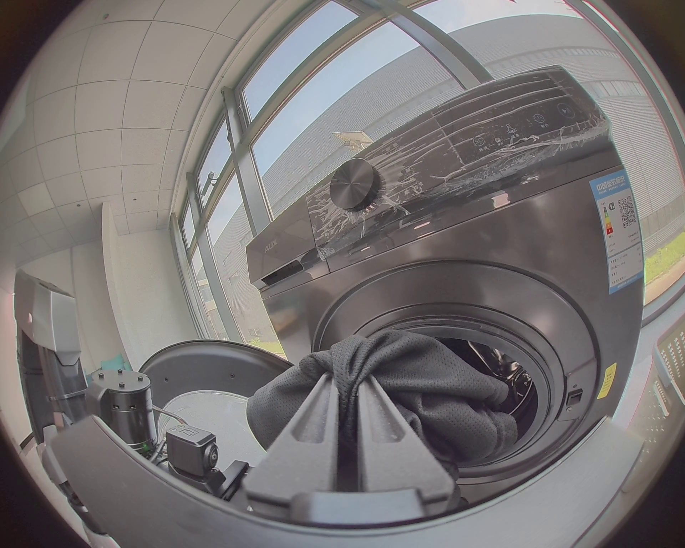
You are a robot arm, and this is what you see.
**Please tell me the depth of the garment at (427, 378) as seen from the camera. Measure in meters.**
~0.075m

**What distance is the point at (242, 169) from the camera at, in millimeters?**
~1222mm

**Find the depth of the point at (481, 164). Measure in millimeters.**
~121mm

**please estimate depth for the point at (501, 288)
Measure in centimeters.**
~14.4cm

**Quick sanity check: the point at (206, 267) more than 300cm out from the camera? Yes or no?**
No

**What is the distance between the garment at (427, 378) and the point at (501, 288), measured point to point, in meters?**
~0.136m

